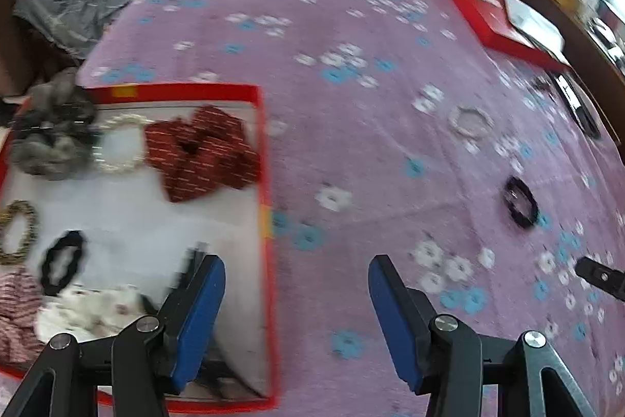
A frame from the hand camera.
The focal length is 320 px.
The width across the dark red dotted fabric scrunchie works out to 76 mm.
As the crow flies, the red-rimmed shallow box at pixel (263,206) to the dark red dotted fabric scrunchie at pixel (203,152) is 61 mm.
